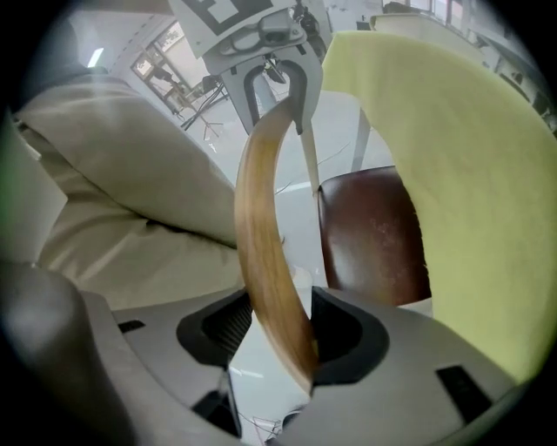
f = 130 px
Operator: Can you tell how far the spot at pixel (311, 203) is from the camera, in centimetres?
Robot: ~85.9 cm
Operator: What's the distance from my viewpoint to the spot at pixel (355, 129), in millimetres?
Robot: ~970 mm
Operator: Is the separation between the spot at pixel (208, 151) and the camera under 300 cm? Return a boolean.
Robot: true
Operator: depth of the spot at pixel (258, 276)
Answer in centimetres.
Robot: ~8.4 cm
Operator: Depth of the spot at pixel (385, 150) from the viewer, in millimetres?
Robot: ~826 mm
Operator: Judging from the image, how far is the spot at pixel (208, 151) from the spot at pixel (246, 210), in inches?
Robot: ~80.7 in
